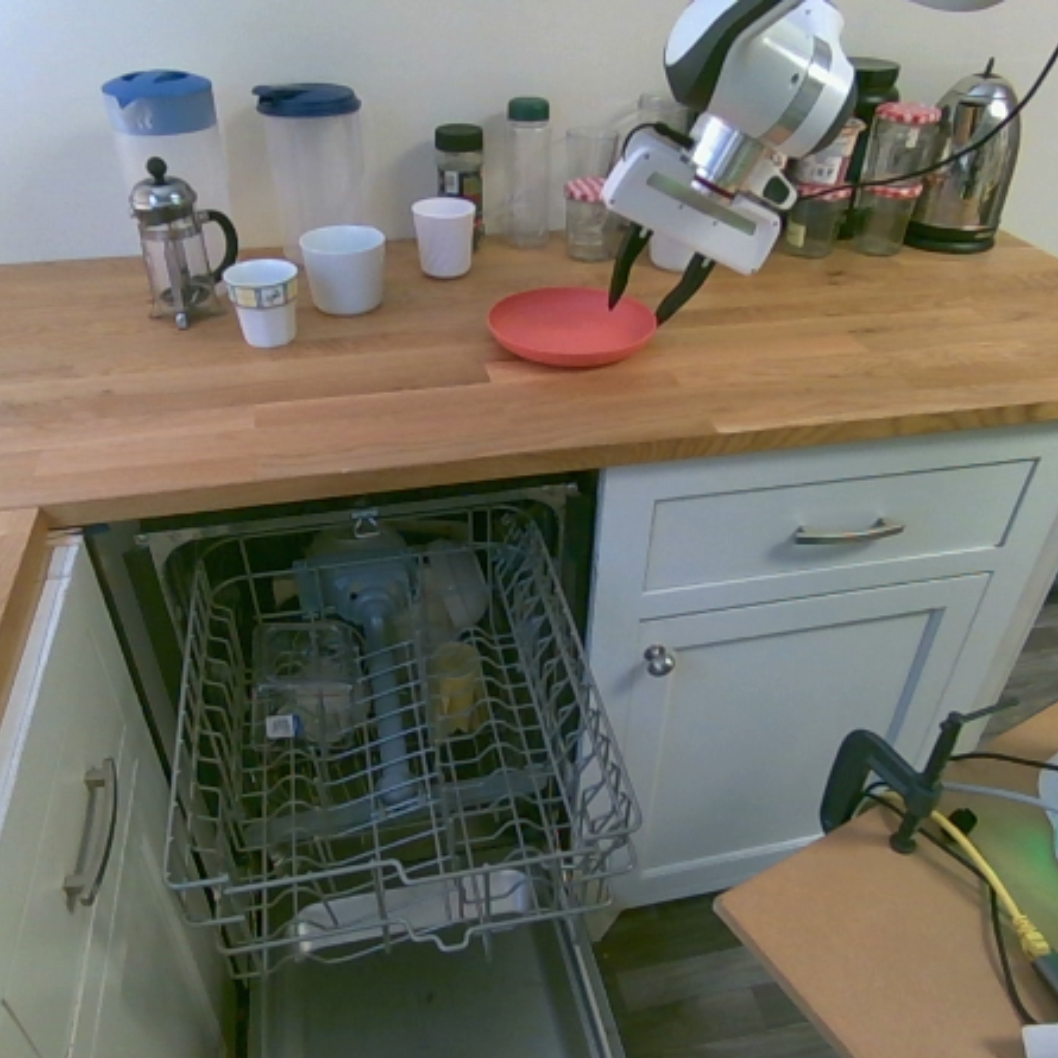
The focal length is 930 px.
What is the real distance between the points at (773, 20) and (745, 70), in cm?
5.7
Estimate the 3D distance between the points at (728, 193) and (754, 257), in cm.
8.6
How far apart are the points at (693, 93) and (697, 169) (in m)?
0.14
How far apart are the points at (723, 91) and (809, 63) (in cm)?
7.7
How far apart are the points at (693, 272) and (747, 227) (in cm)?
7.3
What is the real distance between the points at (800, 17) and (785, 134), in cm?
11.7
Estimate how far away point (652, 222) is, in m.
1.00
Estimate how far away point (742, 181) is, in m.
0.96
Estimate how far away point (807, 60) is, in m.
0.82
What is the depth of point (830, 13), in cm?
86.8
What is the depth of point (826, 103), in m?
0.83
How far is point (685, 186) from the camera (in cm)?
98.5
